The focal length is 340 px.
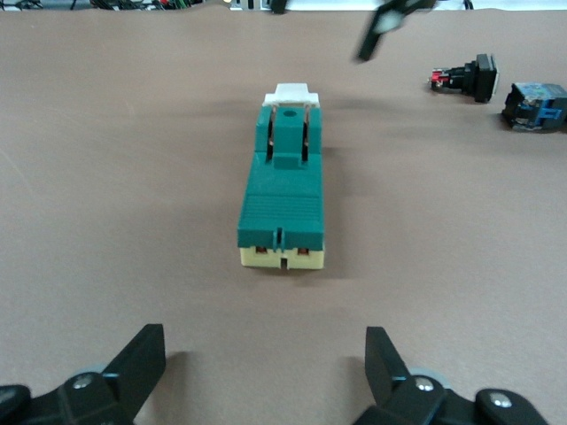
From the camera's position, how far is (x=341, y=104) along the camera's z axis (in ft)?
1.120

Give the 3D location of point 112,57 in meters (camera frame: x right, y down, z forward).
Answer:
(-0.231, -0.212, 0.452)

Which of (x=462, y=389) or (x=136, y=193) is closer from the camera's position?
(x=462, y=389)

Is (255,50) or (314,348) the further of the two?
(255,50)

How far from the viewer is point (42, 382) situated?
0.458ft

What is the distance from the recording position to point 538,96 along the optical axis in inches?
11.50

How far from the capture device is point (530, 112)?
29.6 cm

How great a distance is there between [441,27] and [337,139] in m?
0.434

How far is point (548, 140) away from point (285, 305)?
10.86 inches

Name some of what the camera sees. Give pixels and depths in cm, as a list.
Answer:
- switch (284, 204): 17.9 cm

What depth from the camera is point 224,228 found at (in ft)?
0.679

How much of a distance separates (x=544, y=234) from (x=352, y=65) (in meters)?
0.304

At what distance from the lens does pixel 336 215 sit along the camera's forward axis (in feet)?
0.709

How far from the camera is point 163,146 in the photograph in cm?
28.0

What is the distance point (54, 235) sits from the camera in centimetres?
20.3

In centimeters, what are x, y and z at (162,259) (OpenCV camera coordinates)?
(-6.8, 2.4, 18.9)

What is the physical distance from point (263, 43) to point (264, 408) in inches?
19.16

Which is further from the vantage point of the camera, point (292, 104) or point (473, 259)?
point (292, 104)
